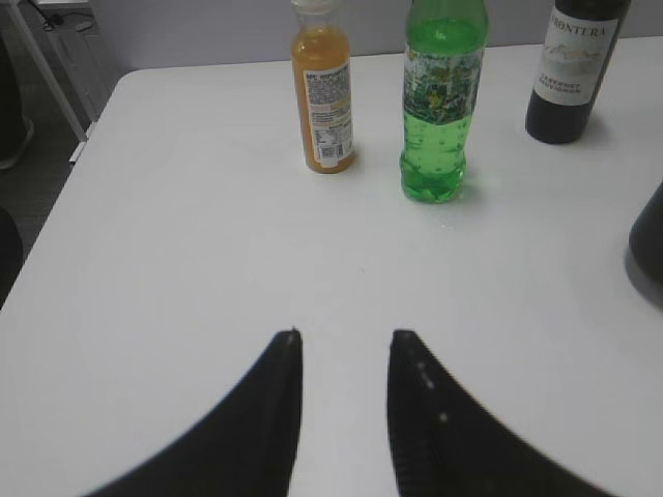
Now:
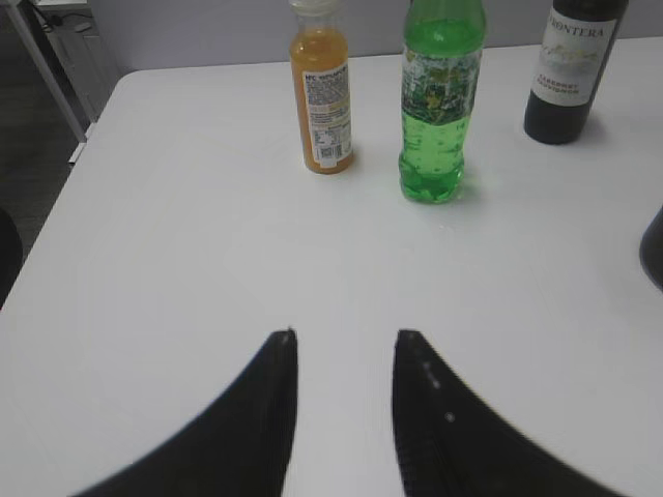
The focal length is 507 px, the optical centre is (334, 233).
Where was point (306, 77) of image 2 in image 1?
[307, 76]
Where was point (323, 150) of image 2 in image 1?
[324, 150]
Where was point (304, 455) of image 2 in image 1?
[304, 455]
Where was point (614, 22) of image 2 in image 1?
[616, 21]
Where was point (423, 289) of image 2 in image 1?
[424, 289]
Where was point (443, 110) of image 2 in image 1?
[445, 109]
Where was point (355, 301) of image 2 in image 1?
[356, 301]
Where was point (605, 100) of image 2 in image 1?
[607, 100]
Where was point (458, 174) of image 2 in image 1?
[459, 174]
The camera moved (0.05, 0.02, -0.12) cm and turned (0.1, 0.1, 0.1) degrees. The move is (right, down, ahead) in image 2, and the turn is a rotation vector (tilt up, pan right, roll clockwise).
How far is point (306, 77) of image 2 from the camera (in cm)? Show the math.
Match in image 1: (307, 76)
Lens distortion: small
With the camera's turn undone = (307, 76) rotated by (-0.1, -0.1, -0.1) degrees = (306, 77)
Shift in x = 306 - 306 = 0 px, too small to triangulate
Depth: about 43.7 cm
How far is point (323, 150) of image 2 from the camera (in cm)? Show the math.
Match in image 1: (324, 150)
Lens distortion: small
With the camera's turn undone = (324, 150) rotated by (-0.1, -0.1, -0.1) degrees = (323, 151)
Shift in y = 151 - 150 = 1 px, too small to triangulate
Depth: about 49.2 cm
